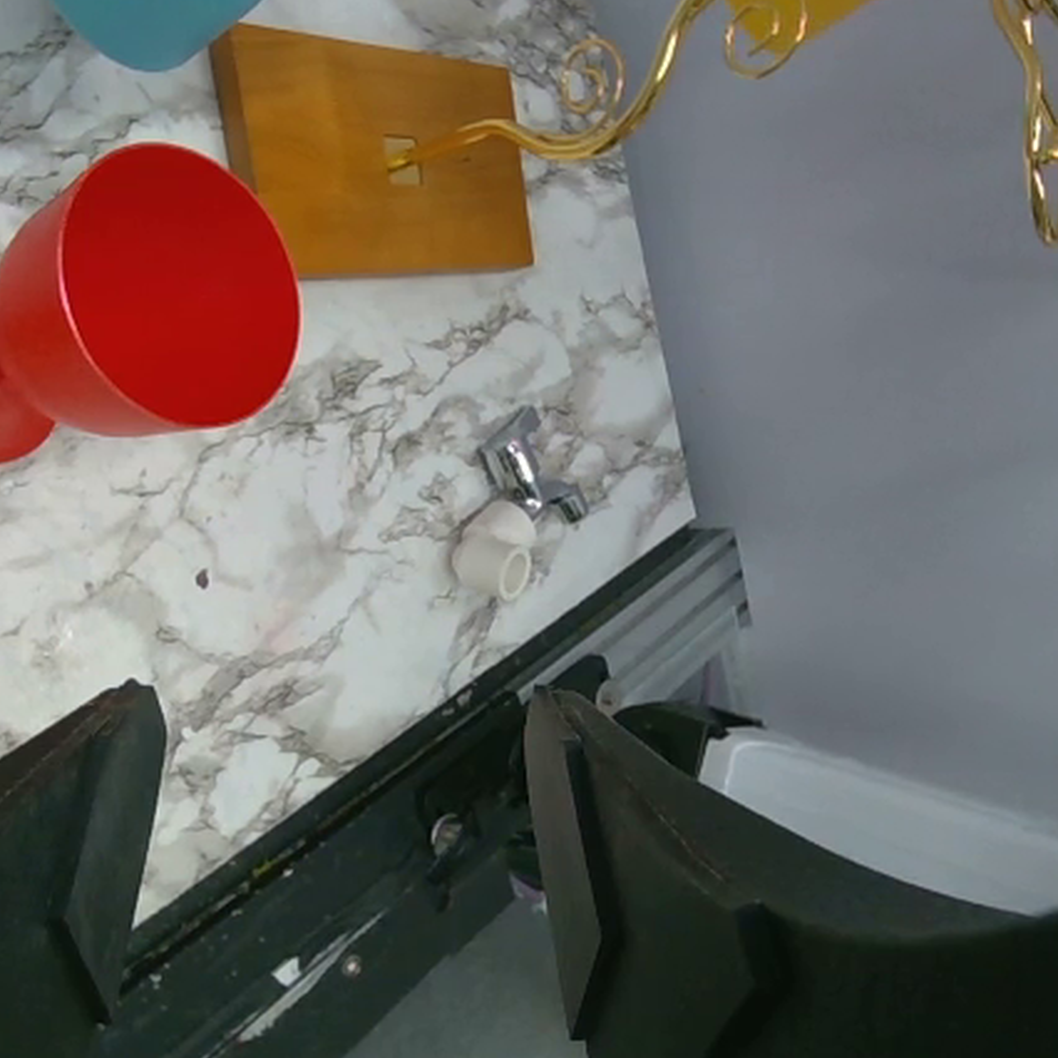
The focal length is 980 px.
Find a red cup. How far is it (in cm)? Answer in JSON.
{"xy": [137, 314], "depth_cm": 33.3}
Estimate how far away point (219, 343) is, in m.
0.323
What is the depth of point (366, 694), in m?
0.567
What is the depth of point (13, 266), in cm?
29.0
